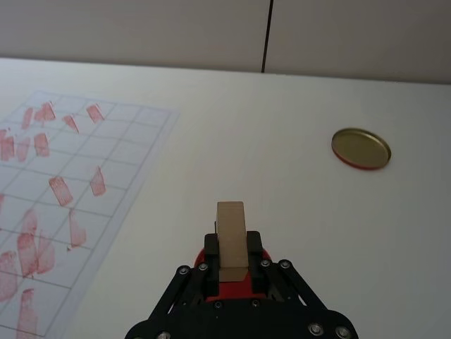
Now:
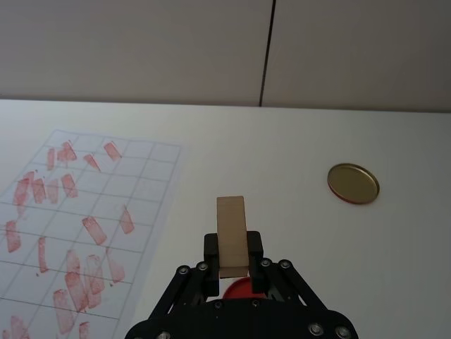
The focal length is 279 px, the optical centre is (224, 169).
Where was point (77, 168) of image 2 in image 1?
[53, 128]
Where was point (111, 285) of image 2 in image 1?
[68, 250]
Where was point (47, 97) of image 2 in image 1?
[36, 62]
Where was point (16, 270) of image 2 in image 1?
out of view
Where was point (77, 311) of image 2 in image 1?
[24, 276]
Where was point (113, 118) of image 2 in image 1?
[101, 82]
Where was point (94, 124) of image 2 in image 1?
[80, 87]
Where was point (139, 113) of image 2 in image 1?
[129, 78]
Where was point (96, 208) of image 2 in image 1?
[67, 168]
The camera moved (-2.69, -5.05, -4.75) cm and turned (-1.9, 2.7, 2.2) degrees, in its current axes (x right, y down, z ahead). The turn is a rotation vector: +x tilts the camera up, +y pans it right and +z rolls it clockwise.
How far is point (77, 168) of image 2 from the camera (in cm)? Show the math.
Match in image 1: (53, 128)
Lens distortion: small
Without the rotation = (53, 128) rotated by (1.9, -2.7, -2.2) degrees = (32, 124)
Parallax in x = 32 - 77 = -45 px
Pixels from centre = 32 - 224 = -192 px
Depth = (focal length · move right - pixels from centre · move ahead) / parallax = (279 · (-2.69) - (-192) · (-4.75)) / (-45) = (-750.51 - 912) / (-45) = -1662.51 / (-45) = 36.9 cm
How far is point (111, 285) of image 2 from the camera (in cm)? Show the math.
Match in image 1: (68, 250)
Lens distortion: small
Without the rotation = (68, 250) rotated by (1.9, -2.7, -2.2) degrees = (55, 248)
Parallax in x = 55 - 111 = -56 px
Pixels from centre = 55 - 224 = -169 px
Depth = (focal length · move right - pixels from centre · move ahead) / parallax = (279 · (-2.69) - (-169) · (-4.75)) / (-56) = (-750.51 - 802.75) / (-56) = -1553.26 / (-56) = 27.7 cm
